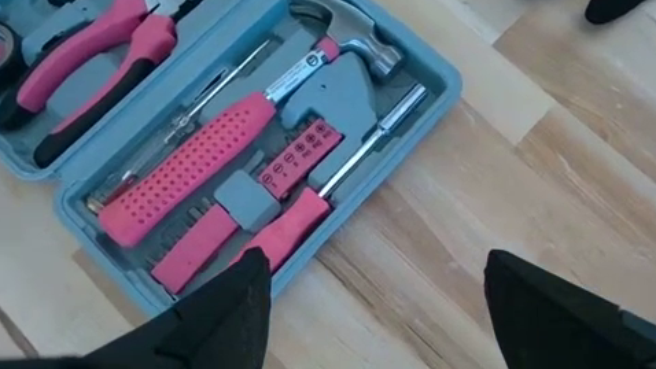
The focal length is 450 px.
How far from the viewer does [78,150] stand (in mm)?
247

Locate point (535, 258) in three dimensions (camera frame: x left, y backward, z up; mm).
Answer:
(-116, -241, -41)

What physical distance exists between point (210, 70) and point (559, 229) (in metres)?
0.218

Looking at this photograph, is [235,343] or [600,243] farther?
[600,243]

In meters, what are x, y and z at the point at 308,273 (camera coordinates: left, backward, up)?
(0.011, -0.245, -0.049)

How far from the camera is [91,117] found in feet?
0.829

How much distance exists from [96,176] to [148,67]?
69 millimetres

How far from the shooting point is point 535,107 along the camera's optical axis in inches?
10.44

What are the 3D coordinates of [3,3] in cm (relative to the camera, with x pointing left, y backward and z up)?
(20.0, -28.6, 11.2)

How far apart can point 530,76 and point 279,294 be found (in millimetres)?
199

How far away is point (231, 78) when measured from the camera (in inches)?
10.30

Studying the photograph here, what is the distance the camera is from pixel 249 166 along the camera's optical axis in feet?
0.812

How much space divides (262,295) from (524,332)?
53 mm

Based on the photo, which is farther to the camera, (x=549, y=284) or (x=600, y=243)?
(x=600, y=243)

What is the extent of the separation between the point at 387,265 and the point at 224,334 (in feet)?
0.602

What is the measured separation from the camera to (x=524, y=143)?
25.9 cm

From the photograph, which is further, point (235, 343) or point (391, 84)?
point (391, 84)

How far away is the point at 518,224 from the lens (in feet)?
0.810

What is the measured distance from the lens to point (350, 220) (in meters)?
0.252

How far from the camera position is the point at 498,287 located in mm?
99
